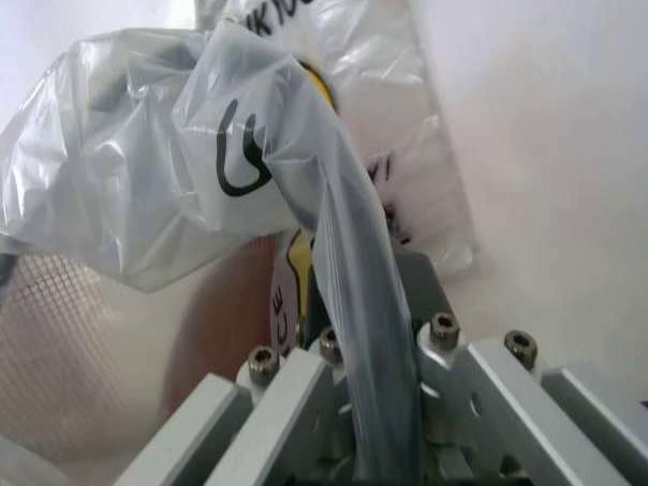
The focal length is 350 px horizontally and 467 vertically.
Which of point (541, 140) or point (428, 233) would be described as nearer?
point (541, 140)

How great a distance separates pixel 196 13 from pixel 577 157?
38.6 cm

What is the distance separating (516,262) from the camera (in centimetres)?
37.1

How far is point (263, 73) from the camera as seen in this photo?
0.10 m

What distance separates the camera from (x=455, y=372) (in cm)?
8.7

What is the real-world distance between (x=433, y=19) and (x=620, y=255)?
0.25m

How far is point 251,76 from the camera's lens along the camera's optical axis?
0.10 metres

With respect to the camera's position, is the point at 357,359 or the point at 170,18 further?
the point at 170,18

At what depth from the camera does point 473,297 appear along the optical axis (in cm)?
40.6

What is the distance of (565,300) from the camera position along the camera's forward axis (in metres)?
0.37

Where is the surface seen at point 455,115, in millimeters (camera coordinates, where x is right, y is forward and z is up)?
(127, 335, 92)

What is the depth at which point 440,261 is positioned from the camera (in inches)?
15.35

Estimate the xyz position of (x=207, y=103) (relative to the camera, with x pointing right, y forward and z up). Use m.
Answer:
(-0.035, 0.105, 0.032)

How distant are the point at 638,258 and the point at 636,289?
0.03m

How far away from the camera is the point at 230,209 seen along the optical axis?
0.12m

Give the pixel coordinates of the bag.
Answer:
(353,265)

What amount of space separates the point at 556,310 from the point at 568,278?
3.3cm

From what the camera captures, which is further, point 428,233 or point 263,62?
point 428,233
